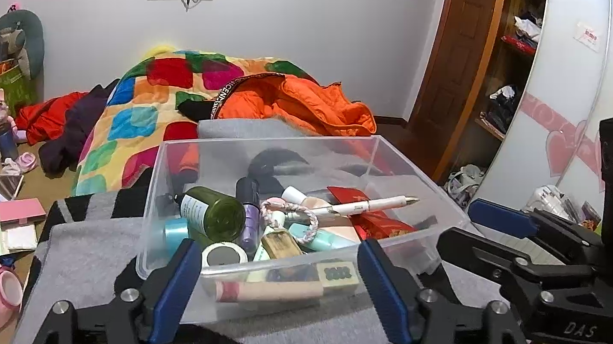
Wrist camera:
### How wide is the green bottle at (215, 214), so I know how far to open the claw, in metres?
approx. 0.037 m

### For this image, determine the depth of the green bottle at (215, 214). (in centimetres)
approx. 20.4 cm

